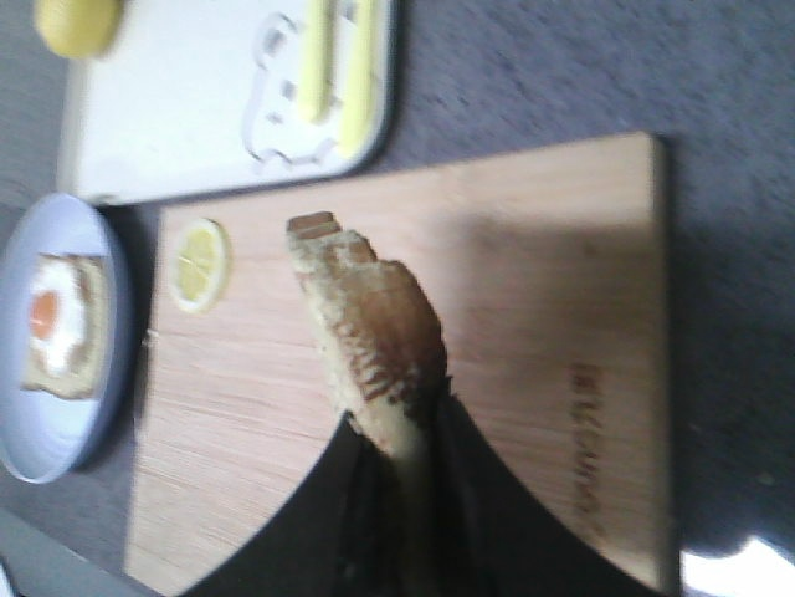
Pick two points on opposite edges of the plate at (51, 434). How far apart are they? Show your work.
Actual size ≈ 21.3 cm
Opposite edges: (66, 195), (66, 470)
Size in the image = 470 - 195 = 275 px
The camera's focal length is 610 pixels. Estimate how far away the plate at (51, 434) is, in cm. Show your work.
Distance = focal length * actual size / size in the image = 610 * 21.3 / 275 = 47.2 cm
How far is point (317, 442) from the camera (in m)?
0.307
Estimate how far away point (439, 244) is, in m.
0.279
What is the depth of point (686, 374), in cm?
22.2
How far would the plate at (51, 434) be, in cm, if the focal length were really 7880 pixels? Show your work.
Distance = focal length * actual size / size in the image = 7880 * 21.3 / 275 = 610.3 cm
